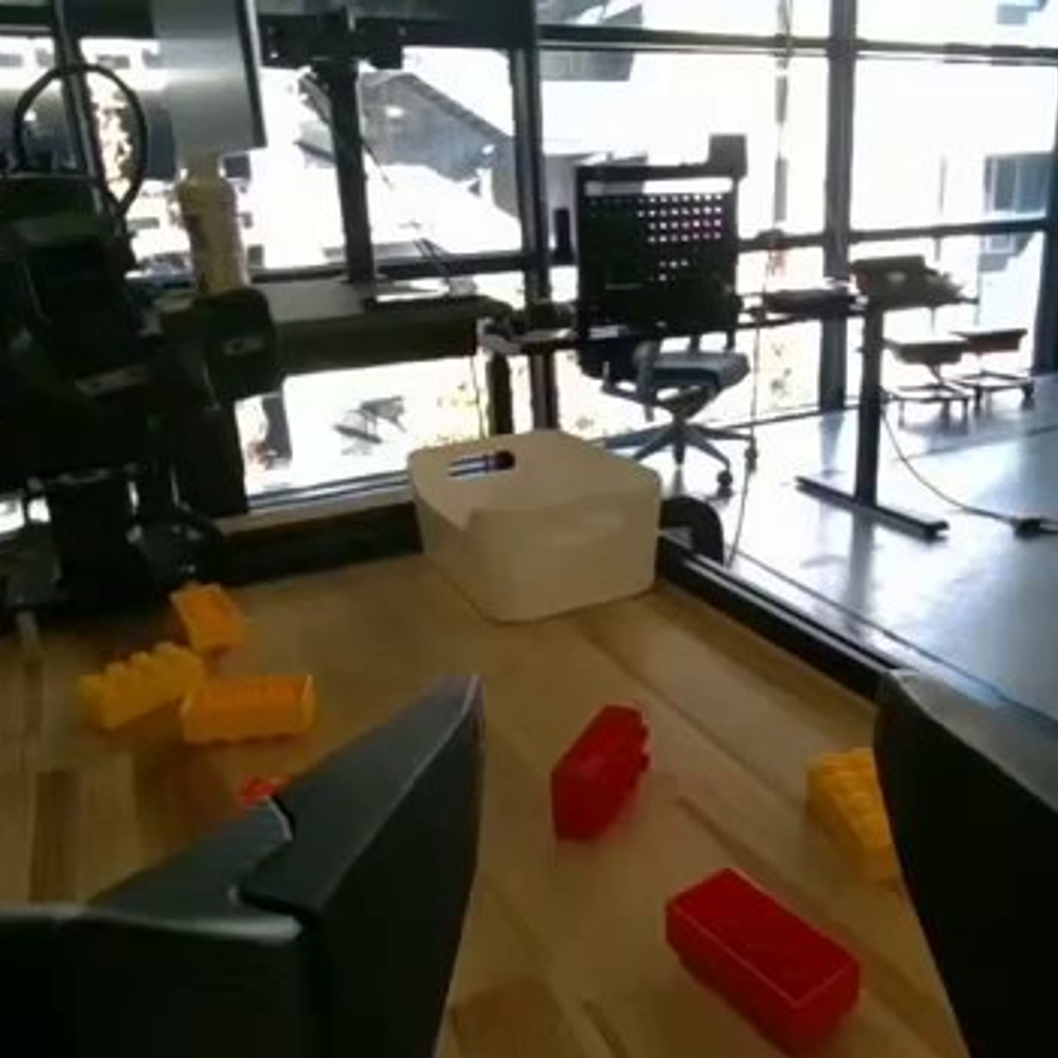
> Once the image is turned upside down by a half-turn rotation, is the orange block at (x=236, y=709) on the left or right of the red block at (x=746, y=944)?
Right.
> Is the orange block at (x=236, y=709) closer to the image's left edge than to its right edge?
Yes.
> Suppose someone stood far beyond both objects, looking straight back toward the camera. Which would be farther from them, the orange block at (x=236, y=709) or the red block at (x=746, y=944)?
The red block.
